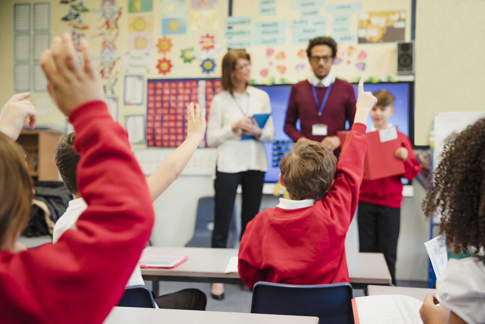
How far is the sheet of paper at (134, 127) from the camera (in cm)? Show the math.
Edge pixels: (134, 114), (134, 144)
Physical size ≈ 32.1 cm
Apparent size = 144 - 114 = 30 px
Focal length ≈ 360 px
Depth = focal length * physical size / apparent size = 360 * 32.1 / 30 = 385.2 cm
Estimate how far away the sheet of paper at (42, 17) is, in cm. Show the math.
Edge pixels: (41, 2), (41, 31)
Physical size ≈ 32.2 cm
Apparent size = 31 - 2 = 29 px
Depth = focal length * physical size / apparent size = 360 * 32.2 / 29 = 399.7 cm
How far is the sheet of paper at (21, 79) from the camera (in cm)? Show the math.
Edge pixels: (21, 63), (21, 91)
Physical size ≈ 32.9 cm
Apparent size = 91 - 63 = 28 px
Depth = focal length * physical size / apparent size = 360 * 32.9 / 28 = 423.0 cm
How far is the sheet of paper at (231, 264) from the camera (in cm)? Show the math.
Edge pixels: (233, 256), (233, 272)
Physical size ≈ 7.4 cm
Apparent size = 272 - 256 = 16 px
Depth = focal length * physical size / apparent size = 360 * 7.4 / 16 = 166.5 cm
